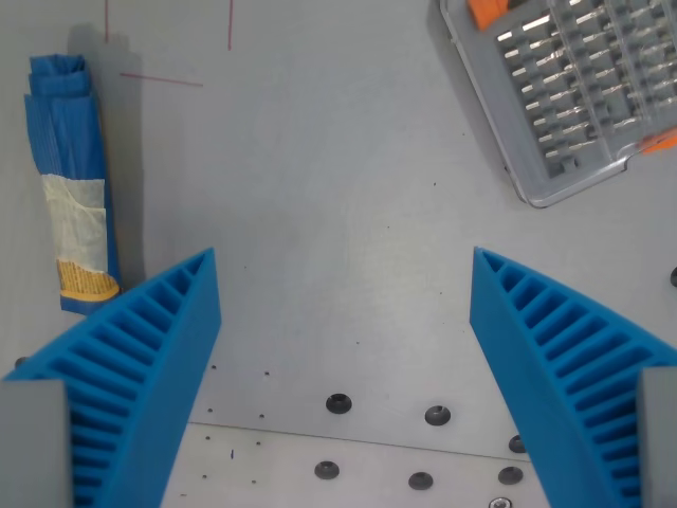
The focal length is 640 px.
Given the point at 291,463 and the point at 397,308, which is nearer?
the point at 397,308

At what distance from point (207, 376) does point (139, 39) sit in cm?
21.7

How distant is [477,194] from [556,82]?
7.6 centimetres

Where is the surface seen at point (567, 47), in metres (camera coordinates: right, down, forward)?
(0.115, -0.109, 0.330)

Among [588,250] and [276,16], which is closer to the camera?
[276,16]

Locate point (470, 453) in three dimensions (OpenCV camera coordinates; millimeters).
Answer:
(93, 139, 464)

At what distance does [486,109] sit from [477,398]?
20.2cm

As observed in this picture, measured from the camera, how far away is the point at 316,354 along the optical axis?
0.428m

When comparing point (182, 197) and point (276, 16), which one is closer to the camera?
point (276, 16)

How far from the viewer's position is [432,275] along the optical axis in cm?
40.3

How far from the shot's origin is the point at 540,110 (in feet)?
1.132

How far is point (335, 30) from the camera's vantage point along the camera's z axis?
1.120ft

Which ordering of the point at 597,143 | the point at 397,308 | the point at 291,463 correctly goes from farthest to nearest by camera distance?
the point at 291,463 → the point at 397,308 → the point at 597,143

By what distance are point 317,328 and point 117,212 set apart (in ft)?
0.471

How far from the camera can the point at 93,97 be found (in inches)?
12.98

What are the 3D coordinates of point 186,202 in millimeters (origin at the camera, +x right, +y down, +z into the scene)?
(-93, -35, 382)

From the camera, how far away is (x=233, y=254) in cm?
39.6

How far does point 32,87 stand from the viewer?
326 millimetres

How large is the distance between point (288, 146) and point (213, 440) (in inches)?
8.80

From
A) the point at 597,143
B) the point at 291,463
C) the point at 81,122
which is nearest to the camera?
the point at 81,122

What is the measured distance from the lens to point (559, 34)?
32.8 centimetres

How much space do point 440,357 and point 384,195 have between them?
122 millimetres

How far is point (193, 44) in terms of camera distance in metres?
0.345
